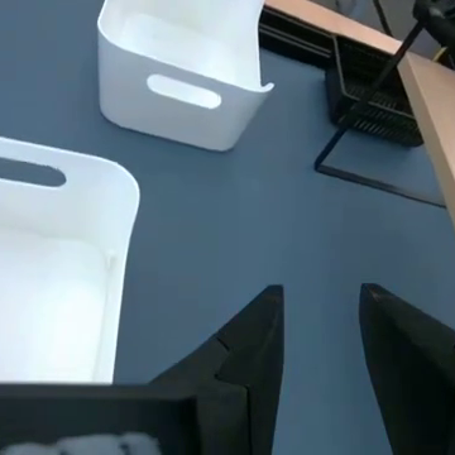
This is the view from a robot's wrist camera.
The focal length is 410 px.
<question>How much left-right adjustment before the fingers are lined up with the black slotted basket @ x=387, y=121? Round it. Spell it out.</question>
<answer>Eleven centimetres to the right.</answer>
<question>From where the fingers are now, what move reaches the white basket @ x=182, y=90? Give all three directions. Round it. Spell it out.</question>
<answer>Nine centimetres to the left; four centimetres up; twenty-five centimetres forward.</answer>
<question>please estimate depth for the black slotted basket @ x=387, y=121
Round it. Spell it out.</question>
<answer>Forty-seven centimetres.</answer>
